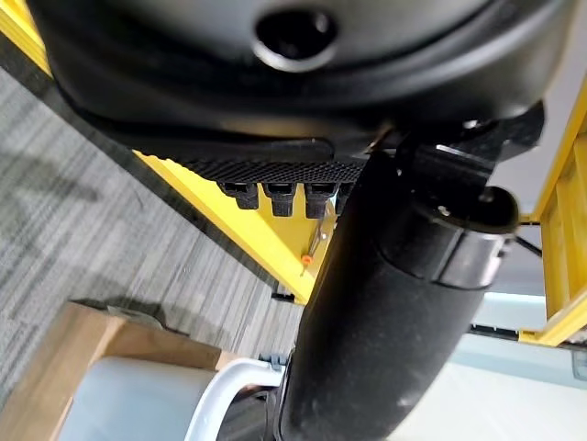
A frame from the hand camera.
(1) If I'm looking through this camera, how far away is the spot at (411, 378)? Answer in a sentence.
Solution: The z-distance from the camera to the spot at (411, 378) is 7.3cm.
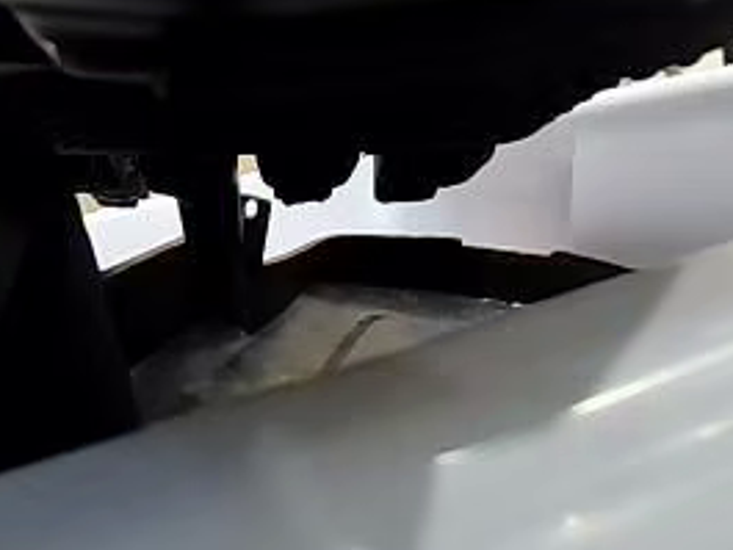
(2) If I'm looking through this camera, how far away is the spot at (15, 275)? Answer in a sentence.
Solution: The z-distance from the camera to the spot at (15, 275) is 6.2cm.
